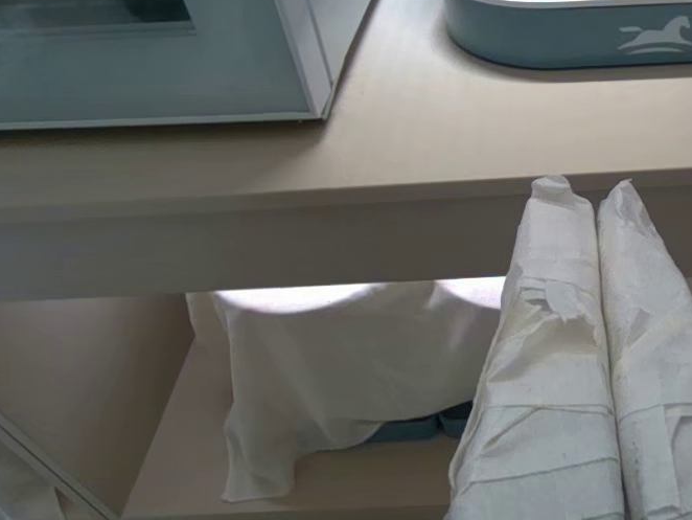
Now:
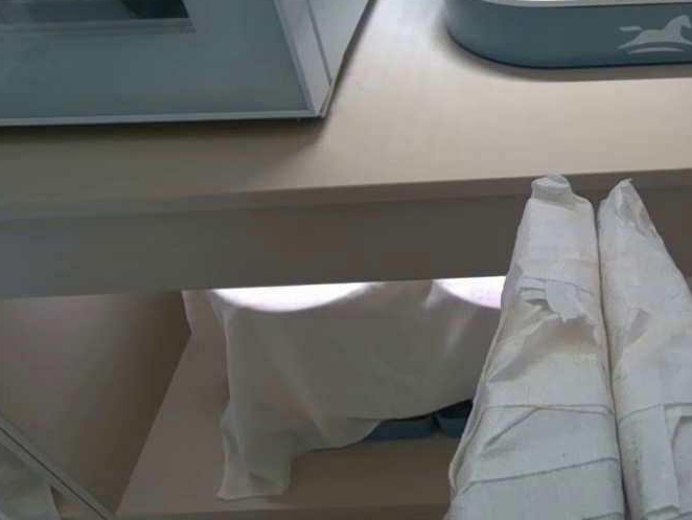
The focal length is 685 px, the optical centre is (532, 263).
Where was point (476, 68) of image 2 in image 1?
[476, 70]
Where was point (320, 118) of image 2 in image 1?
[322, 120]
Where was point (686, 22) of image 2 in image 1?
[685, 22]
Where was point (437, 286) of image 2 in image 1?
[439, 287]
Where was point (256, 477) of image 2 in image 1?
[260, 479]
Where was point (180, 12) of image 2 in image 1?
[182, 15]
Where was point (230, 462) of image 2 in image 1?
[234, 464]
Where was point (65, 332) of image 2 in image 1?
[69, 335]
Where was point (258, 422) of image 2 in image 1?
[262, 424]
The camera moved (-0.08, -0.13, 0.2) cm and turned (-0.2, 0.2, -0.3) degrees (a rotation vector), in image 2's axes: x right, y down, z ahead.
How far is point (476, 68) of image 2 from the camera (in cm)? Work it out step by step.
Match in image 1: (476, 70)
Lens distortion: small
Corrected for the turn = (476, 70) rotated by (0.2, -0.2, 0.3) degrees = (475, 67)
Shift in x = 475 − 476 = -1 px, too small to triangulate
Estimated depth ≈ 54.4 cm
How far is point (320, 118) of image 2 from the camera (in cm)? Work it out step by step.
Match in image 1: (322, 120)
Lens distortion: small
Corrected for the turn = (322, 120) rotated by (0.2, -0.2, 0.3) degrees = (320, 116)
Shift in y = 116 − 118 = -2 px, too small to triangulate
Estimated depth ≈ 50.2 cm
